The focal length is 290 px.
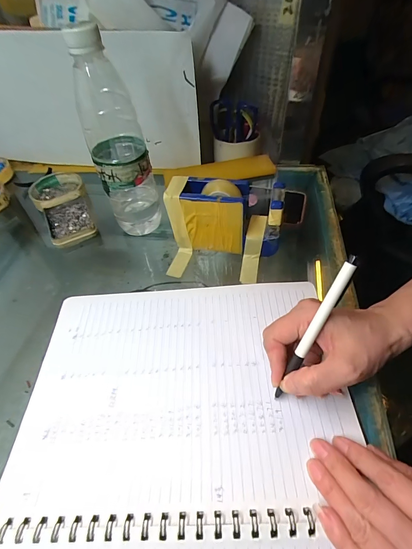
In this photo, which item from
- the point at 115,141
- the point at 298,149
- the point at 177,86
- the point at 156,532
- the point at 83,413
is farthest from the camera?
the point at 298,149

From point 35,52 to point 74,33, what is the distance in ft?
0.74

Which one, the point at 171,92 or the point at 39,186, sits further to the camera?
the point at 39,186

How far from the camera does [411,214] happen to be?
0.82 metres

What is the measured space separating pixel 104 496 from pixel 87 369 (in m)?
0.11

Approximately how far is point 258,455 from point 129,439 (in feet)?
0.35

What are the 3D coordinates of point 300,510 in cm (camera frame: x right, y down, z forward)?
(6.6, 16.6, 20.7)

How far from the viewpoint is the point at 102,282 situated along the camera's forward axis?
1.967 feet

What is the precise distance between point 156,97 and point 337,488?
0.50 m

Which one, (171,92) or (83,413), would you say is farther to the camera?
(171,92)

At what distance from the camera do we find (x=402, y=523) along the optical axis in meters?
0.17

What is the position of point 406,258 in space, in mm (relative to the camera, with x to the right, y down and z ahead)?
(765, -63, 1119)

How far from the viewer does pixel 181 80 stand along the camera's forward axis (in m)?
0.41

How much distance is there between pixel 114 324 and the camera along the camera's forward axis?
0.32m

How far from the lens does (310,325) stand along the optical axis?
0.765 ft

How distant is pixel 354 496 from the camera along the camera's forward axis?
19.2 cm

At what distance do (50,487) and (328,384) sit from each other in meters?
0.23

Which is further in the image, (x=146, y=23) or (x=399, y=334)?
(x=146, y=23)

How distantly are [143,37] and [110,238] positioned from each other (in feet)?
1.23

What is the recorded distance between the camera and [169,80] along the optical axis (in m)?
0.41

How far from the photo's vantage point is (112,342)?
0.30 metres

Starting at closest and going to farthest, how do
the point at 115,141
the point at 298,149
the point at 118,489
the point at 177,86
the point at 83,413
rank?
1. the point at 118,489
2. the point at 83,413
3. the point at 115,141
4. the point at 177,86
5. the point at 298,149

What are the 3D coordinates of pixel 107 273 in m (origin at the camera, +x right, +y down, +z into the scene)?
(-0.203, -0.002, 0.609)
